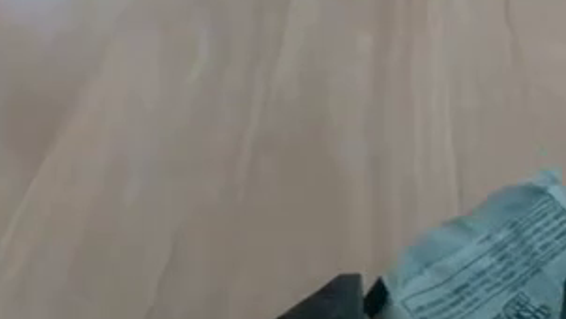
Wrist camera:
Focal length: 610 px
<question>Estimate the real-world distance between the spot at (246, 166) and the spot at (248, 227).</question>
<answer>0.016 metres.</answer>
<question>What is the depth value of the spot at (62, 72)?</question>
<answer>0.159 metres.</answer>
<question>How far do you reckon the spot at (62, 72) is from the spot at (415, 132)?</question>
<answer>0.086 metres.</answer>
